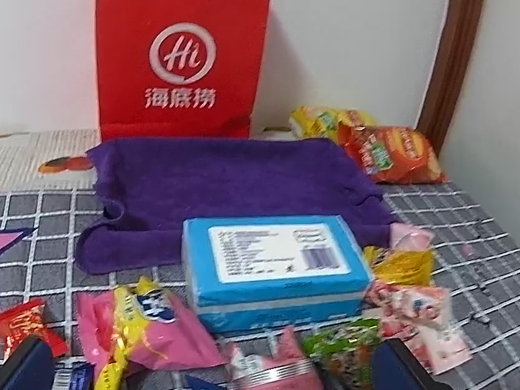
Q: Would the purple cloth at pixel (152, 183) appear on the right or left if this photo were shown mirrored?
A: Right
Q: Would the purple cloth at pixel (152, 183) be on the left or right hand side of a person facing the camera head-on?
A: Right
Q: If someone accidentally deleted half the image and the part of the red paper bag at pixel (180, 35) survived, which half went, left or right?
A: Right
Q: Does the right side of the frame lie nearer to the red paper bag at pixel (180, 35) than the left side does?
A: No
